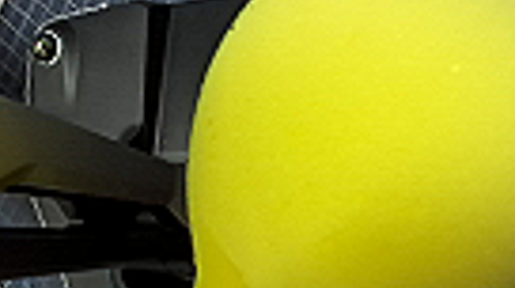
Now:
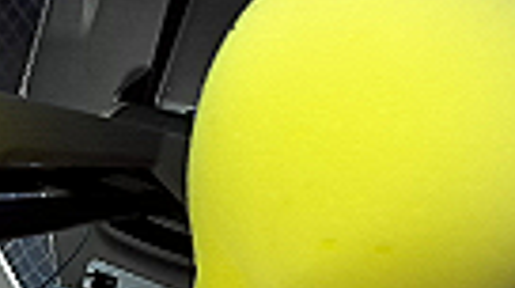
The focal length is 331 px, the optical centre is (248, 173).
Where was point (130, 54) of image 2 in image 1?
[119, 116]
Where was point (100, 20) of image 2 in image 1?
[82, 88]
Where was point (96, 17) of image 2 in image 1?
[78, 85]
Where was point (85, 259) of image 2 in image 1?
out of view
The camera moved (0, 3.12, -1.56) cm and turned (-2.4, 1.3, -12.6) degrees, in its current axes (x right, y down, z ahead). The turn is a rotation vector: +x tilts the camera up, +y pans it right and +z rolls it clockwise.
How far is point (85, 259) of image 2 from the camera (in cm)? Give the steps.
Match in image 1: out of view, so can't triangulate
Estimated depth: about 45.7 cm
